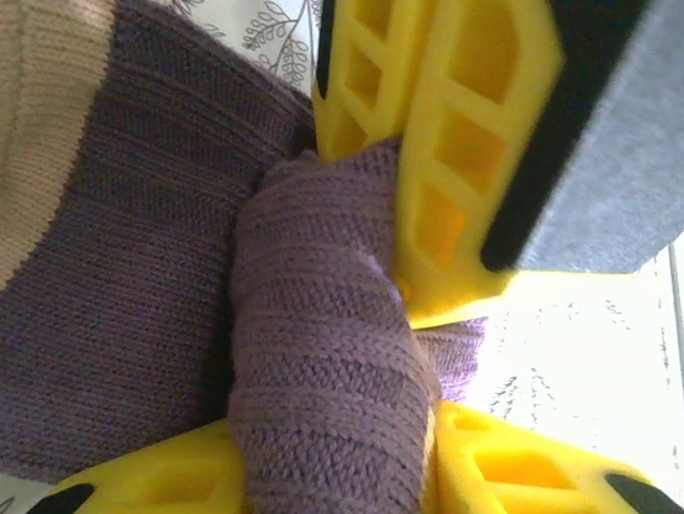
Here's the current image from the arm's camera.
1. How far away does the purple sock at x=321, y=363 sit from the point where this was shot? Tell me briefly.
The purple sock at x=321, y=363 lies at roughly 2.5 inches from the camera.
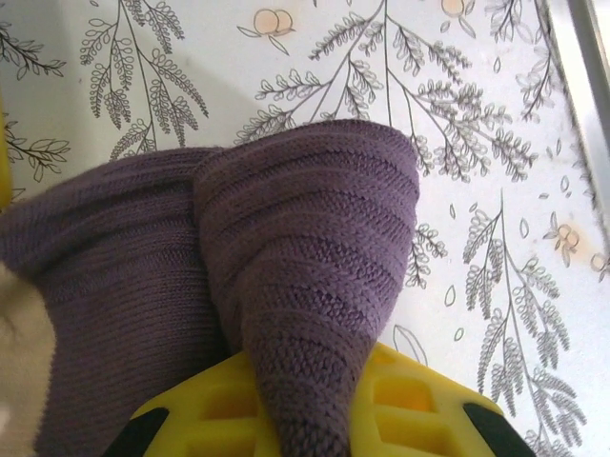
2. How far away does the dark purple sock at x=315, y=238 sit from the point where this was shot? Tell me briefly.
The dark purple sock at x=315, y=238 lies at roughly 2.6 inches from the camera.
